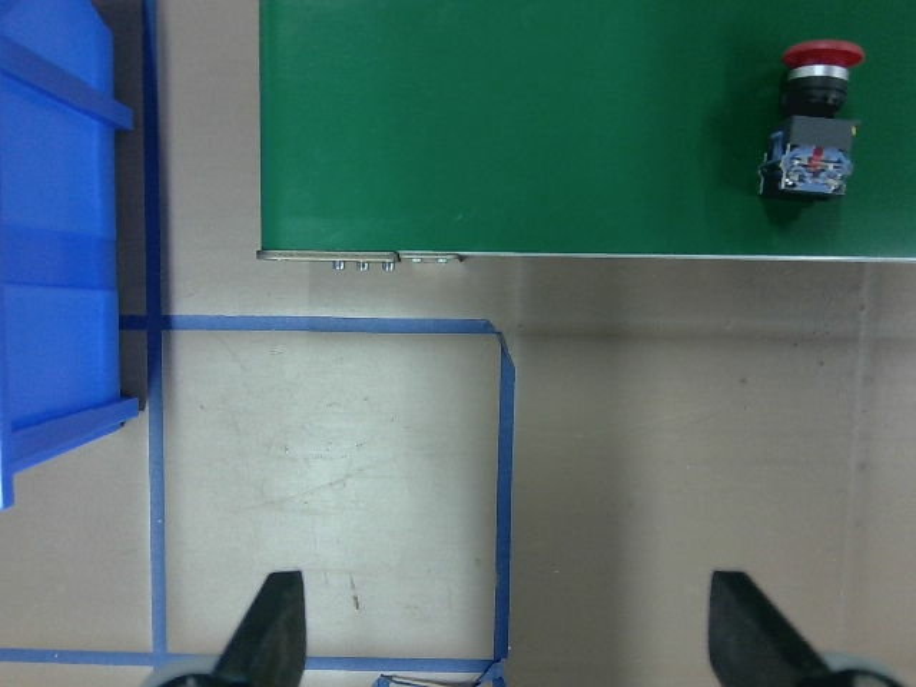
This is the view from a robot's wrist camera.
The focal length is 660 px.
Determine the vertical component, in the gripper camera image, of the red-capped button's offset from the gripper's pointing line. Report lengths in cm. 19 cm up relative to the gripper axis.
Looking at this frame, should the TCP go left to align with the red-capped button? No
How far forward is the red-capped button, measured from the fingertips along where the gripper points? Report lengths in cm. About 21 cm along the axis.
